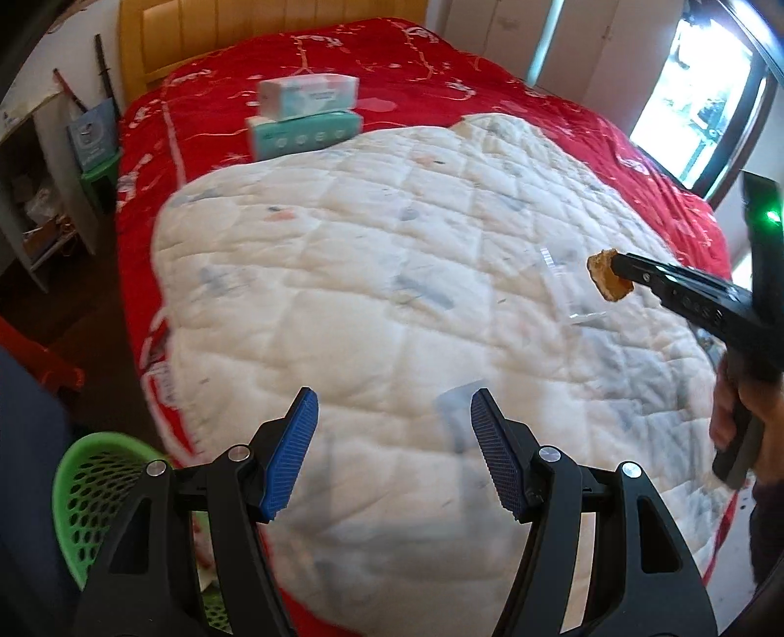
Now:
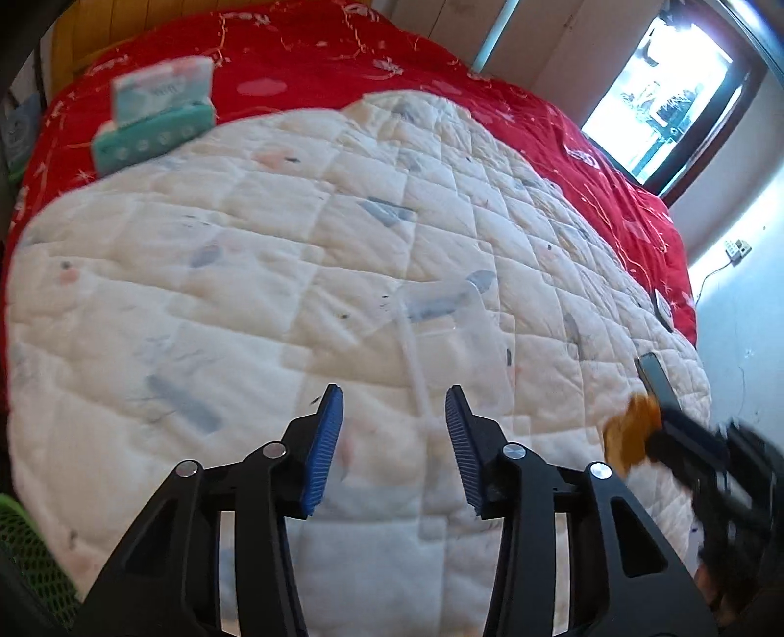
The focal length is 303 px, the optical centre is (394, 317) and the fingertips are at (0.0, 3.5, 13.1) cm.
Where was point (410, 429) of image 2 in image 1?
[554, 327]
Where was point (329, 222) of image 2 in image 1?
[479, 204]
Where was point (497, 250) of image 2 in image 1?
[583, 231]
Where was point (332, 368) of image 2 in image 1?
[506, 286]
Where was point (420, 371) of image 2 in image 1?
[554, 295]
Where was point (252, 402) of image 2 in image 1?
[469, 296]
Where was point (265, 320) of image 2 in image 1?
[463, 254]
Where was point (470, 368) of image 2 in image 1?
[580, 296]
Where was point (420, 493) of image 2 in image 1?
[565, 365]
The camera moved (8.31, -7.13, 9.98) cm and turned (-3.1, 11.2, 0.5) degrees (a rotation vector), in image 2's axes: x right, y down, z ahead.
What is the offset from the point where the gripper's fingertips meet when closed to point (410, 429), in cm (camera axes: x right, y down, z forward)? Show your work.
Match in image 1: (554, 327)
Lens distortion: large, but it mostly cancels out here
Without the rotation = (554, 327) rotated by (3.1, -11.2, -0.5) degrees = (485, 309)
Disparity in y = 309 - 429 = -120 px
Pixels from centre = 309 - 317 = -8 px
Depth = (focal length · move down - pixels from centre · move ahead) / disparity = (303 · (-7.13) - (-8) · 9.98) / (-120) = (-2160.39 - (-79.84)) / (-120) = -2080.55 / (-120) = 17.3 cm
Right of the camera ≈ 0.9 cm
Down from the camera ≈ 6.8 cm
Offset = (right, down, depth) - fingertips = (0.9, 6.8, 17.3) - (0.0, 3.5, 13.1) = (0.9, 3.3, 4.2) cm
Between the fingers? no
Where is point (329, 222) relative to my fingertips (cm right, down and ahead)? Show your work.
Match in image 1: (479, 204)
Lens distortion: too large to triangulate
Depth ≈ 22.3 cm
Right of the camera ≈ -5.1 cm
Down from the camera ≈ -7.4 cm
Offset = (right, down, depth) - fingertips = (-5.1, -7.4, 22.3) - (0.0, 3.5, 13.1) = (-5.1, -10.9, 9.2) cm
Between the fingers? no
